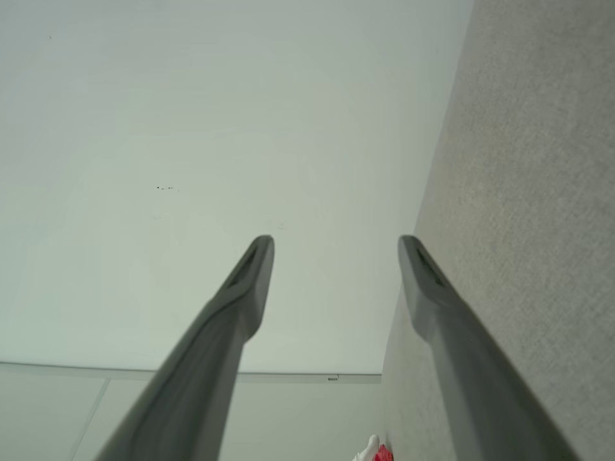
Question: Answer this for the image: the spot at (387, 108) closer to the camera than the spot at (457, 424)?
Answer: No.

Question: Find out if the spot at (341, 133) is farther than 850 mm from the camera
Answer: No.

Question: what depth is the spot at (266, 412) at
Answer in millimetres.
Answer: 1049 mm.

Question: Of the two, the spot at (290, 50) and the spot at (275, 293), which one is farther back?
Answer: The spot at (275, 293).

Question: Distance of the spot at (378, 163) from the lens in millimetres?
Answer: 627 mm.

